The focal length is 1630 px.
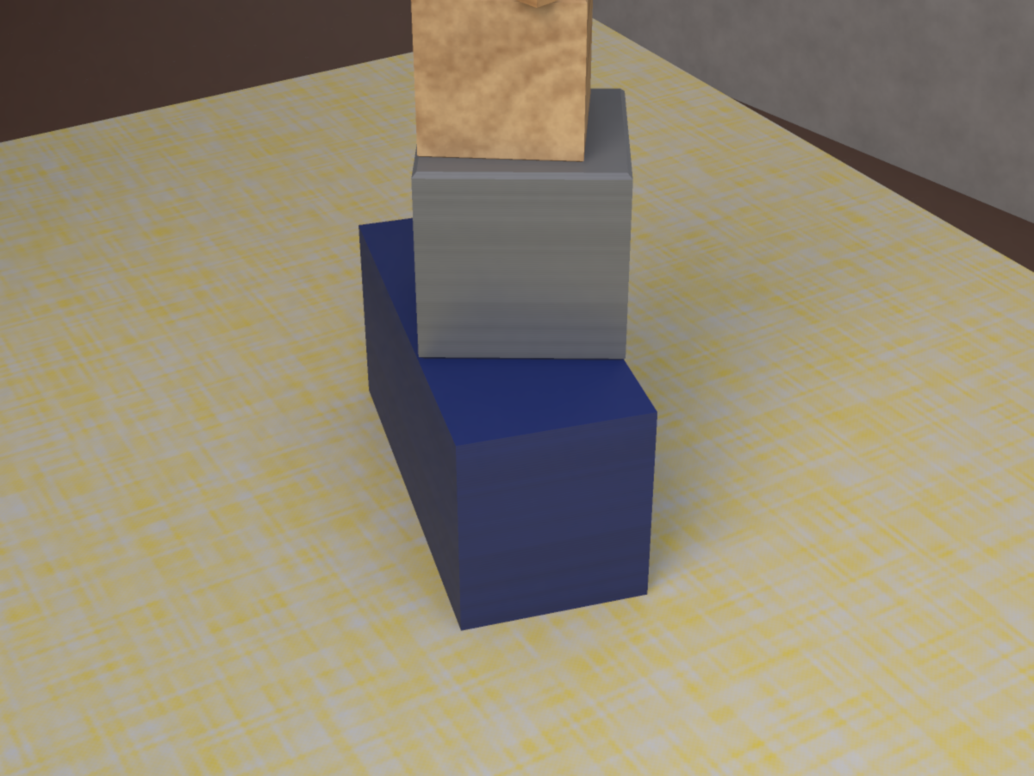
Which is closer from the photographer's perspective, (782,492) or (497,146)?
(497,146)

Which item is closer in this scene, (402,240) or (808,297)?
(402,240)

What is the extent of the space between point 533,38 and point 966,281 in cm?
22.7

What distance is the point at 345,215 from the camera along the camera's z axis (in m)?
0.555

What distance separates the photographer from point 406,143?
60.2cm

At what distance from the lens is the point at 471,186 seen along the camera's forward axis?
1.161 ft

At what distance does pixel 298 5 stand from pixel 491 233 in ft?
9.705

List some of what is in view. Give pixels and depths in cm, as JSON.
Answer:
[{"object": "block", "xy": [510, 458], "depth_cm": 35.7}]

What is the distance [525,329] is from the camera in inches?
14.72

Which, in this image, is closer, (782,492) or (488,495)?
(488,495)

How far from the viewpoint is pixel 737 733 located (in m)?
0.353

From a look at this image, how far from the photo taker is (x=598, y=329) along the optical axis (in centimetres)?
37.4

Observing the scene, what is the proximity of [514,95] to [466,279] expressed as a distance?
0.044m

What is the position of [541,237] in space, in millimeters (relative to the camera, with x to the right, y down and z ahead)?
(5, -33, 361)

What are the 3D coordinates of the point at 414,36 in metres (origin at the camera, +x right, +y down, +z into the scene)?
(-0.022, -0.074, 0.344)

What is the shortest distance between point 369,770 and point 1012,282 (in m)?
0.279

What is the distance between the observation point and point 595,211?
35.7 centimetres

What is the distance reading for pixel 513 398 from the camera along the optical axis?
1.201 ft
